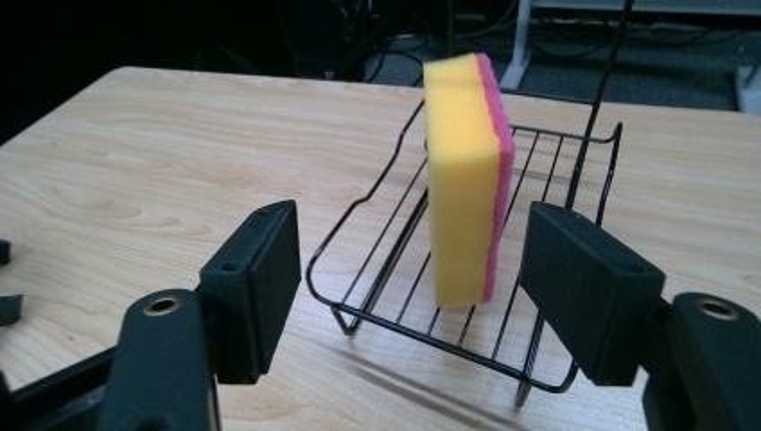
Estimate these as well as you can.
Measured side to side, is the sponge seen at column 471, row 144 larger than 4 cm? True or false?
false
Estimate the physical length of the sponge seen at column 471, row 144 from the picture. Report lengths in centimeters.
approximately 12.3 cm
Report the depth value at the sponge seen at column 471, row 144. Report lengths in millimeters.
approximately 138 mm
